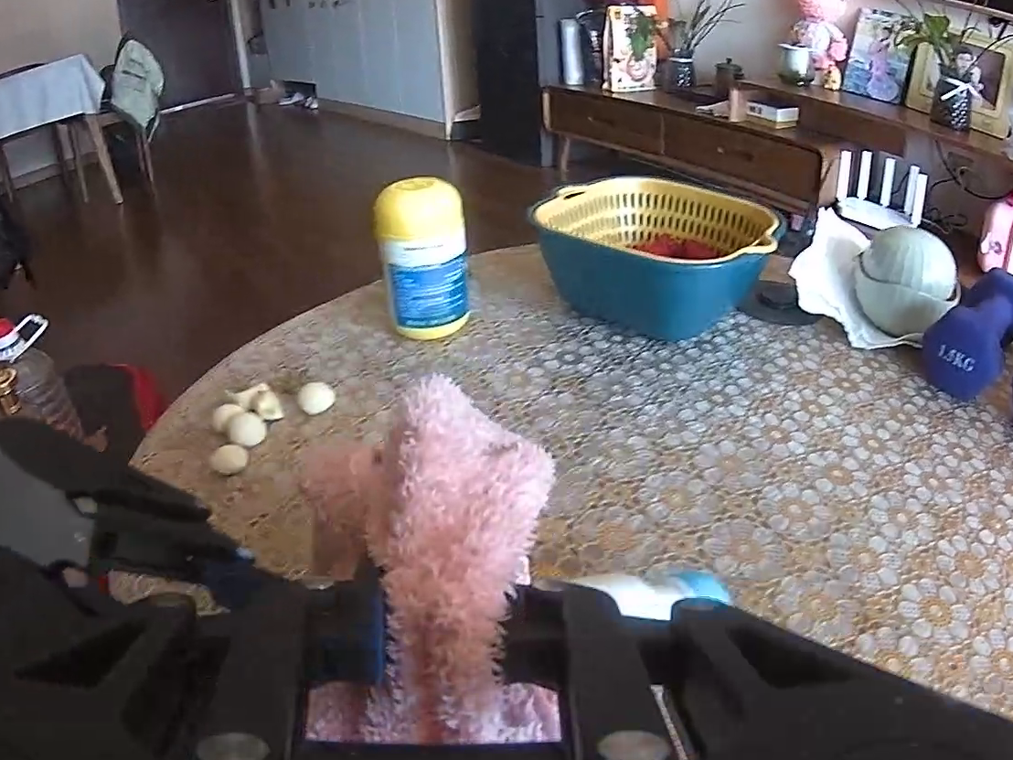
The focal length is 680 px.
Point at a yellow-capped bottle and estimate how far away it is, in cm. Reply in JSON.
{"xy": [416, 215], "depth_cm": 46.0}
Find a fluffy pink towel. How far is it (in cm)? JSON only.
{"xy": [442, 508], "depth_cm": 11.7}
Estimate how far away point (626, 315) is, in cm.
47.7
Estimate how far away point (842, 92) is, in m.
1.59
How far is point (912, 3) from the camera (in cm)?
131.6
